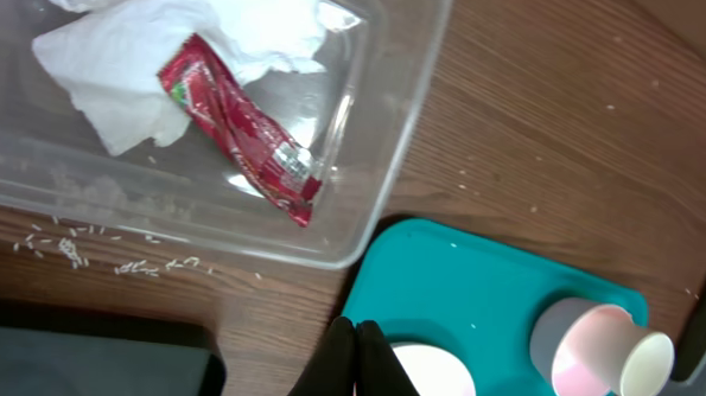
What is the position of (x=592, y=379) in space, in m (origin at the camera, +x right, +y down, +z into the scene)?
(0.264, 0.201, 0.418)

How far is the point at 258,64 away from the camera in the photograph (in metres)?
0.263

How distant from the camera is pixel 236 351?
1.089 ft

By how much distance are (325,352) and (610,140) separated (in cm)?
46.6

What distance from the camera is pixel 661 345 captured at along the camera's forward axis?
38.1cm

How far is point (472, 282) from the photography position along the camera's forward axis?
40.1 cm

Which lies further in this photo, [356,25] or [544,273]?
[544,273]

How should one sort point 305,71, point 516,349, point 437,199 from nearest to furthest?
1. point 305,71
2. point 437,199
3. point 516,349

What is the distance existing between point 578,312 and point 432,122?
0.262m

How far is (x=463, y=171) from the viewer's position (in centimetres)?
36.9

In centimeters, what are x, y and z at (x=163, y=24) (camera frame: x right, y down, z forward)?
(-11.2, -10.2, 22.6)

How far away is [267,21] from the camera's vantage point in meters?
0.243

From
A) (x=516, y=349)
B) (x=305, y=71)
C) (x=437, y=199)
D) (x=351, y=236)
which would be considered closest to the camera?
(x=351, y=236)

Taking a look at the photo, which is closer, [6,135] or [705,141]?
[6,135]

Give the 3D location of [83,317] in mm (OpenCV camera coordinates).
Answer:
(-198, 88, 282)

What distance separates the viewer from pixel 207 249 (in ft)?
1.003

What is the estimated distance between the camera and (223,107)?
0.830ft

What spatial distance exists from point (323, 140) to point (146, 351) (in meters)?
0.220

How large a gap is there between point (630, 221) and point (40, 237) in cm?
58.9

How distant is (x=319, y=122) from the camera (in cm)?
31.1

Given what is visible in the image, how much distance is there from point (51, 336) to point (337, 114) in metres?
0.270

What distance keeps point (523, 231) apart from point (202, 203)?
322 mm
